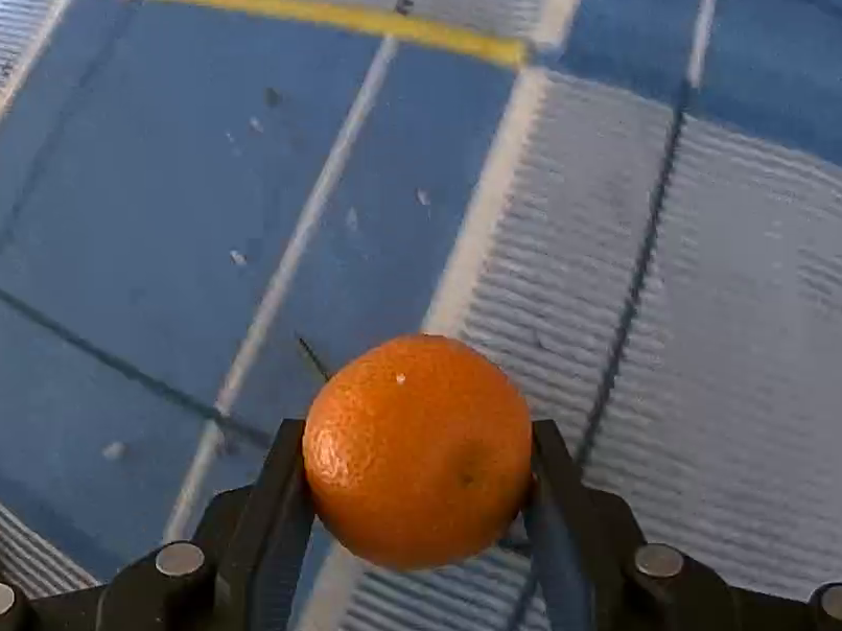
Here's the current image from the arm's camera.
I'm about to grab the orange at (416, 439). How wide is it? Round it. Roughly 4 cm
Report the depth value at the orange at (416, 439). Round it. Roughly 10 cm
